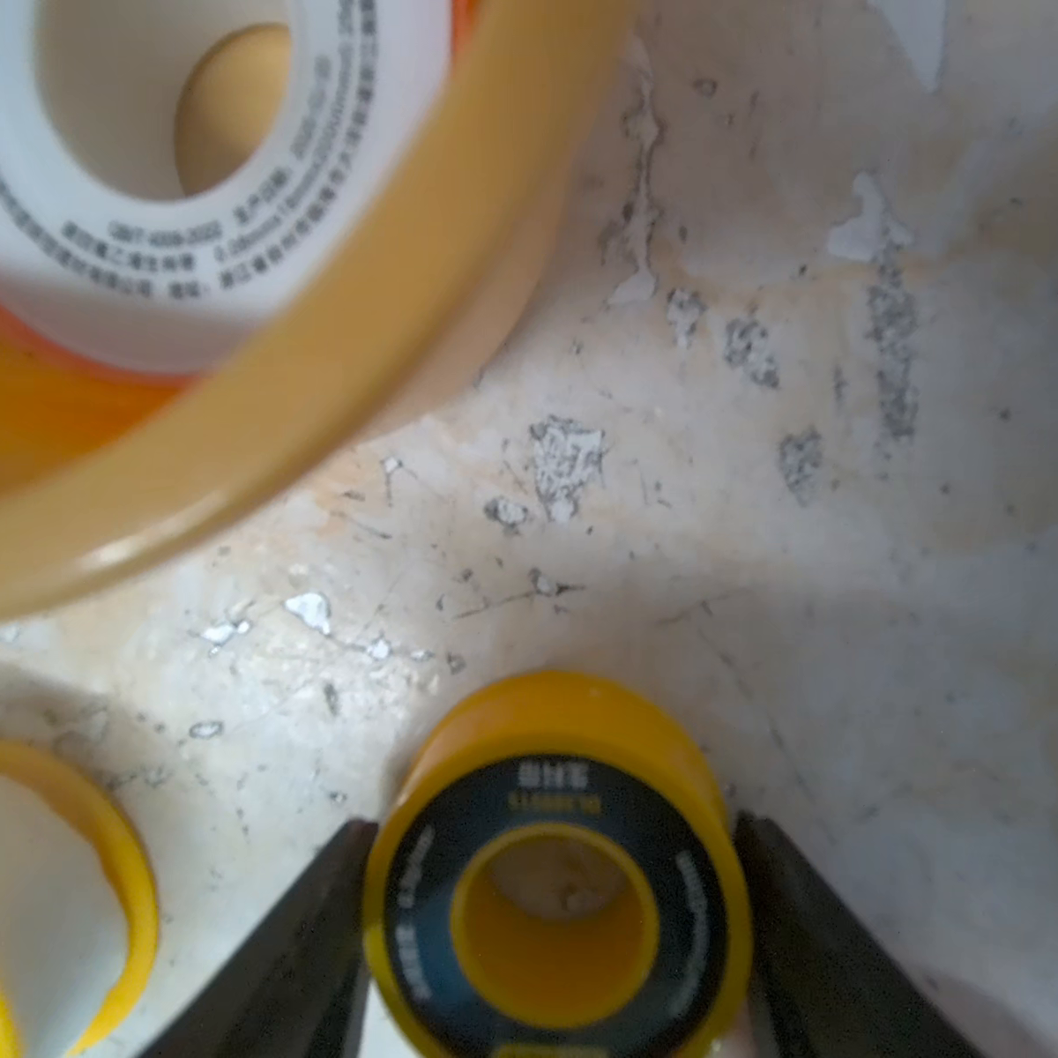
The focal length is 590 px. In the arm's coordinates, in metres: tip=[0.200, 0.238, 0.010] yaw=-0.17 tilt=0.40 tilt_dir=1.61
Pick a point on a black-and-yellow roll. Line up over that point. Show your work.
Black-and-yellow roll: at (556, 897)
Going straight down, the gripper lands at: (536, 851)
Offset right in the picture ~ 0.003 m
Offset up in the picture ~ -0.008 m
Picture right, in the arm's axes = (cos(yaw), sin(yaw)) = (cos(-0.17), sin(-0.17)) = (0.986, -0.169)
Picture up, in the arm's axes = (-sin(yaw), cos(yaw)) = (0.169, 0.986)
Move = offset right * picture right + offset up * picture up = 0.003 * (0.986, -0.169) + (-0.008) * (0.169, 0.986) = (0.002, -0.008) m
Target = tip + move = (0.200, 0.238) + (0.002, -0.008) = (0.202, 0.230) m
Distance to move = sqrt(0.002**2 + (-0.008)**2) = 0.008 m
Already lined up (within 0.02 m)? 0.008 < 0.02, so yes
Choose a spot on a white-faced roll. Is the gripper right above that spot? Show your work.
White-faced roll: at (22, 104)
Going straight down, the gripper lands at: (536, 851)
Offset right in the picture ~ -0.056 m
Offset up in the picture ~ 0.095 m
Picture right, in the arm's axes = (cos(yaw), sin(yaw)) = (cos(-0.17), sin(-0.17)) = (0.986, -0.169)
Picture up, in the arm's axes = (-sin(yaw), cos(yaw)) = (0.169, 0.986)
Move = offset right * picture right + offset up * picture up = -0.056 * (0.986, -0.169) + 0.095 * (0.169, 0.986) = (-0.039, 0.103) m
Target = tip + move = (0.200, 0.238) + (-0.039, 0.103) = (0.161, 0.341) m
Distance to move = sqrt((-0.039)**2 + 0.103**2) = 0.110 m
Lined up (within 0.02 m)? 0.110 >= 0.02, so no
